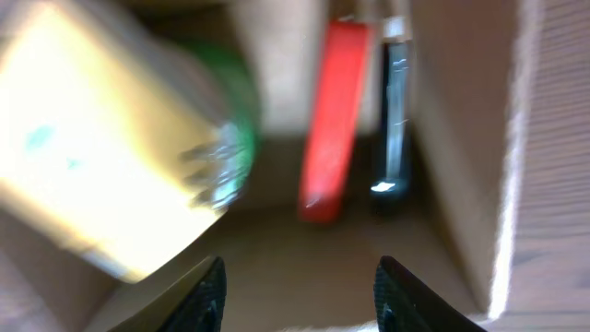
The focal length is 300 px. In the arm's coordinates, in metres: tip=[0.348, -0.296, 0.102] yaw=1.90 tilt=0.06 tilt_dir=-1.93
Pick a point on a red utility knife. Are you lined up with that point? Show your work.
Red utility knife: pixel (330, 139)
Spot straight below the gripper: (301, 173)
Offset right in the picture ≈ 0.014 m
Offset up in the picture ≈ 0.020 m
Picture right, in the arm's axes = (cos(yaw), sin(yaw)) = (cos(1.90), sin(1.90)) = (-0.323, 0.946)
Picture up, in the arm's axes = (-sin(yaw), cos(yaw)) = (-0.946, -0.323)
Move = offset right × picture right + offset up × picture up = 0.014 × (-0.323, 0.946) + 0.020 × (-0.946, -0.323) = (-0.023, 0.007) m
New position = tip + move = (0.348, -0.296) + (-0.023, 0.007) = (0.325, -0.289) m
Length of the move = √((-0.023)² + 0.007²) = 0.024 m
Lined up (within 0.02 m)? 0.024 ≥ 0.02, so no
